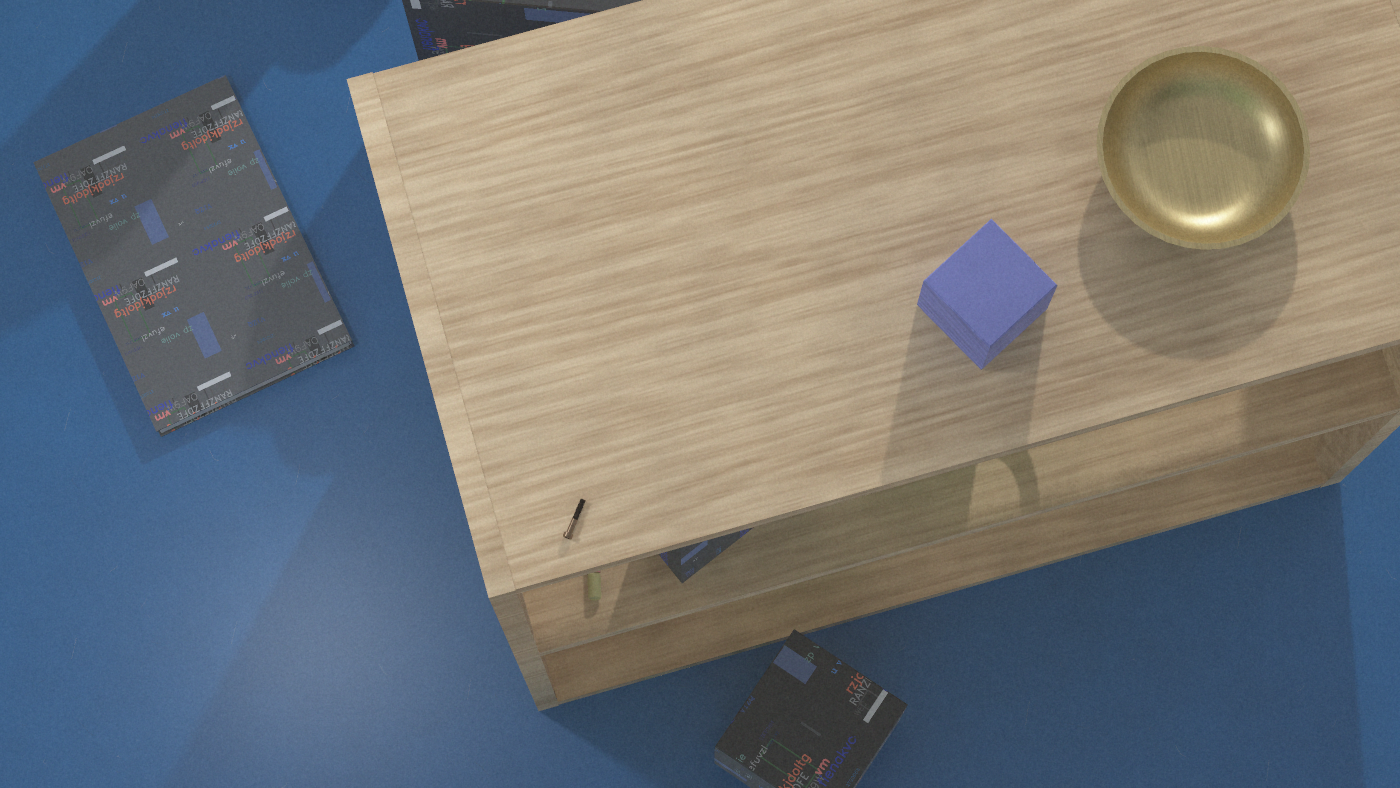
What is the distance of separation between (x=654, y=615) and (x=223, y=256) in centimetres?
43.6

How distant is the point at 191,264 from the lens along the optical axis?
6.123 feet

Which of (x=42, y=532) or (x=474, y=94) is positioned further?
(x=42, y=532)

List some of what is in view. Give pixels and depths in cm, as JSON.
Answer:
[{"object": "book", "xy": [193, 255], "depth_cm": 186.8}, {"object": "bowl", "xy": [1203, 147], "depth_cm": 144.2}]

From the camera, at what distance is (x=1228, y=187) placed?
1437 millimetres

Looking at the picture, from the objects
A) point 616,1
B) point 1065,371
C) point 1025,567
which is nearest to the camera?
point 1065,371

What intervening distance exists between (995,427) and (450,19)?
1.645 ft

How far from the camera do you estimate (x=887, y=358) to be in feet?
4.67

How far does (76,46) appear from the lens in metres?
1.92

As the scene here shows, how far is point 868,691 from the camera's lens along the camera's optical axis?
5.669ft

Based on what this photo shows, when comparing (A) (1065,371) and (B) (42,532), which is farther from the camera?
(B) (42,532)

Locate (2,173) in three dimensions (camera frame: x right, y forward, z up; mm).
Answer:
(-451, 1898, 143)

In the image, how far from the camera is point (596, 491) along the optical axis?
1.41m

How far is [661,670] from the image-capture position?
1.81 metres

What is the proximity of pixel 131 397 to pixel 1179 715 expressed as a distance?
2.259 feet

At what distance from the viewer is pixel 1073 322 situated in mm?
1426

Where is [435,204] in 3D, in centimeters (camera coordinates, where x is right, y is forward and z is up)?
(-13.0, 144.0, 9.3)

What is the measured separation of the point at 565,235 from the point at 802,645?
39.5 centimetres
